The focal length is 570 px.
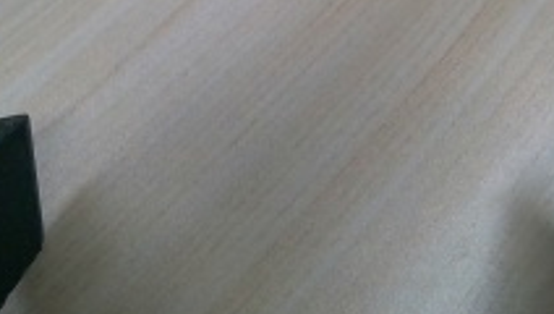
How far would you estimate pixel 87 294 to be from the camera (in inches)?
3.82

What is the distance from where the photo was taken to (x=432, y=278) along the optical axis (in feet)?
0.329

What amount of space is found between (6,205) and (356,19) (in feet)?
0.247

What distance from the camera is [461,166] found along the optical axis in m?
0.107

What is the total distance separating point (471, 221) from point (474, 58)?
33 mm

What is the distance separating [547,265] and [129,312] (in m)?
0.072

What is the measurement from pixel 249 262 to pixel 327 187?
0.064 ft

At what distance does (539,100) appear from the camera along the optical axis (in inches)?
4.40

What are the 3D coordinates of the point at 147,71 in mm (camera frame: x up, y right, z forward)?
(17, -26, 110)

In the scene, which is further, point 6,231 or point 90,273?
point 90,273

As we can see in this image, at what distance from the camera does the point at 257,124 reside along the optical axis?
108 mm

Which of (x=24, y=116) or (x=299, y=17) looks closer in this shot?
(x=24, y=116)

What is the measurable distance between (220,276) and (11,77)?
0.186ft

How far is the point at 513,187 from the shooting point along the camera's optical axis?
10.6 centimetres

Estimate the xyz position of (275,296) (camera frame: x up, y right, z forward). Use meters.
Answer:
(-0.023, 0.000, 0.098)

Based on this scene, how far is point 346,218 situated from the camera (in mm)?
103

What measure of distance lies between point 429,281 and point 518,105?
39mm

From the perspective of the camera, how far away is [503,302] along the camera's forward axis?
0.100m

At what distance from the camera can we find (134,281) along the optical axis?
0.098 meters

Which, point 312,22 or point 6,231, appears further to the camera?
point 312,22

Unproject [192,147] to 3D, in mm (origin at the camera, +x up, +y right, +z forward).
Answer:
(2, -16, 106)
